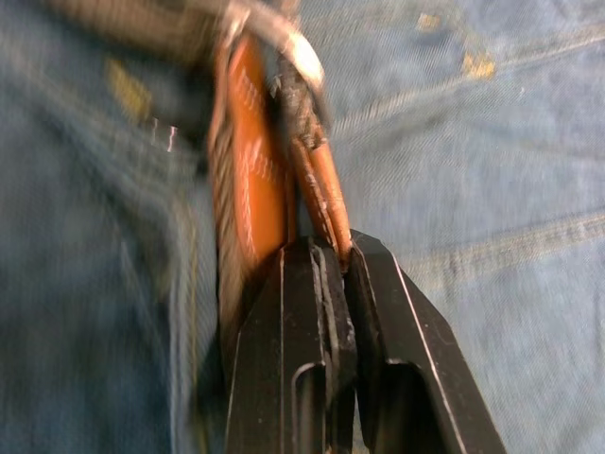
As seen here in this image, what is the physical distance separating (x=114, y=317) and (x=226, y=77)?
0.07 m

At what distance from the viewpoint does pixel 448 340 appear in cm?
6.1

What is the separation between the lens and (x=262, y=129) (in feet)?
0.30

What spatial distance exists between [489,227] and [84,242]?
0.487ft

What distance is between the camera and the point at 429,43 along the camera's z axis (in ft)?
0.56

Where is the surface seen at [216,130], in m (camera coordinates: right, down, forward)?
(-0.021, -0.022, 0.089)

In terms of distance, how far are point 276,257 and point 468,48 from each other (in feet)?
0.52

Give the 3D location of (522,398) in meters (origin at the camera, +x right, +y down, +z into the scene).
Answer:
(0.084, 0.067, 0.140)

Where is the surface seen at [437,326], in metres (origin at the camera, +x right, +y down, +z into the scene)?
(0.023, 0.018, 0.062)

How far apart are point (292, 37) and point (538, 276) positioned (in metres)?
0.14

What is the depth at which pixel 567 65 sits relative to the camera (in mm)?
200

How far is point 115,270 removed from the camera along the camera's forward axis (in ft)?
0.32

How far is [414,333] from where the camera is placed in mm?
61

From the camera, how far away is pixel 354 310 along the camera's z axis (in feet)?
0.23

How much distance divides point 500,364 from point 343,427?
0.349 feet

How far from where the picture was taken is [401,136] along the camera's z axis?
14.9 cm

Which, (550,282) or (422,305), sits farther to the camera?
(550,282)

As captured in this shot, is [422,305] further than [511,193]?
No

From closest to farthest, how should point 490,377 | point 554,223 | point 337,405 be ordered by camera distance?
point 337,405, point 490,377, point 554,223

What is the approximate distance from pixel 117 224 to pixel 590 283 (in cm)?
20.2

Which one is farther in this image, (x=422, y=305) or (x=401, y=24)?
(x=401, y=24)

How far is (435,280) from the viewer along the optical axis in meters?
0.14

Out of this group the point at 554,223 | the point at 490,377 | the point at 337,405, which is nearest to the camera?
the point at 337,405
